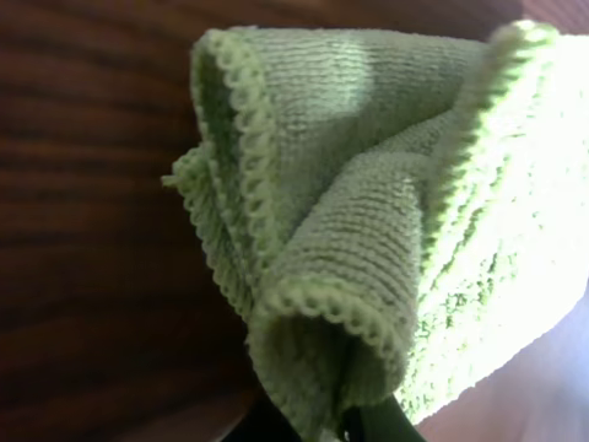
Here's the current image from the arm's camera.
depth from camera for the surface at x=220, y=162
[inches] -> 3
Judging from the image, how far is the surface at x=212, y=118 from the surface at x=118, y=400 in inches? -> 2
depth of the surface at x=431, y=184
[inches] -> 3
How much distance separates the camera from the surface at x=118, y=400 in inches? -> 3
